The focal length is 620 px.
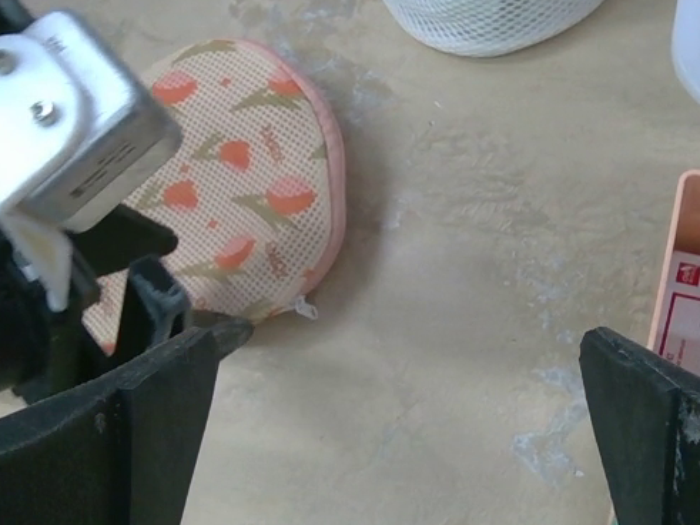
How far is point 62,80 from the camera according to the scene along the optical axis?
0.148 metres

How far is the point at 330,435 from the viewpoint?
33.6 cm

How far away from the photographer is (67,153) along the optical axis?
149 millimetres

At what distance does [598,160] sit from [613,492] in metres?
0.238

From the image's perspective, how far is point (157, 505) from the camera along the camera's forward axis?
11.6 cm

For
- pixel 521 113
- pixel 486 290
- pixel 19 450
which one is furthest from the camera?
pixel 521 113

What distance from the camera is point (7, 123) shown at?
0.149 m

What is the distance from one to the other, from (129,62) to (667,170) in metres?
0.383

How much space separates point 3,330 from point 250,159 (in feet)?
0.599

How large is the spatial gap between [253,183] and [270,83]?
57mm

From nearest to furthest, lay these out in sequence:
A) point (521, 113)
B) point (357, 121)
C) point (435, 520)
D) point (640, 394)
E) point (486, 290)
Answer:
1. point (640, 394)
2. point (435, 520)
3. point (486, 290)
4. point (521, 113)
5. point (357, 121)

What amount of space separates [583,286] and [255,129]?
0.197 m

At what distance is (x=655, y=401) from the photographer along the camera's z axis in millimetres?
103

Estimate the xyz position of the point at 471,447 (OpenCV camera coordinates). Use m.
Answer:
(0.062, 0.094, 0.307)

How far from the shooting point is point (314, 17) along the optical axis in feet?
1.391

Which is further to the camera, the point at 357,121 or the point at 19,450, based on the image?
the point at 357,121

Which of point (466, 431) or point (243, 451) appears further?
point (243, 451)

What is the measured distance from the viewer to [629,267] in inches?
11.93

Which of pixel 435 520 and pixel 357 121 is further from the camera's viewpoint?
pixel 357 121

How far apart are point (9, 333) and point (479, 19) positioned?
10.74 inches

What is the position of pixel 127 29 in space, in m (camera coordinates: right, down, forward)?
(-0.168, -0.177, 0.486)

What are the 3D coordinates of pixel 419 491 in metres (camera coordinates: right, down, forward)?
(0.036, 0.117, 0.310)

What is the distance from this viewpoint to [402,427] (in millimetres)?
323
